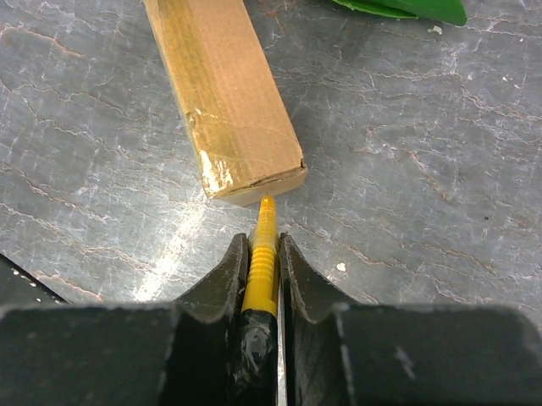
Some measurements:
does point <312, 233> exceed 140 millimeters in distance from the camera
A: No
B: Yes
B
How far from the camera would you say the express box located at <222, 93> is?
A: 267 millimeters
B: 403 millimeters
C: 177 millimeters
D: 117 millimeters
C
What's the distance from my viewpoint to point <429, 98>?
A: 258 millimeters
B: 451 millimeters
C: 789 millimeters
A
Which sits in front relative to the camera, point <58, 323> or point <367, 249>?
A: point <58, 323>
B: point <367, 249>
A
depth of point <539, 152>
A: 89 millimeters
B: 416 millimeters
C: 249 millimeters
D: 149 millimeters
C
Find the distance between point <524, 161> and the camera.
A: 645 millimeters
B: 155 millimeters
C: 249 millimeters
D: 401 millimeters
C
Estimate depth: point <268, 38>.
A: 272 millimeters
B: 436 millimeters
A
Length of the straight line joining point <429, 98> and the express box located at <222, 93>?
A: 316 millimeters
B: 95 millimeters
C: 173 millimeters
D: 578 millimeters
C
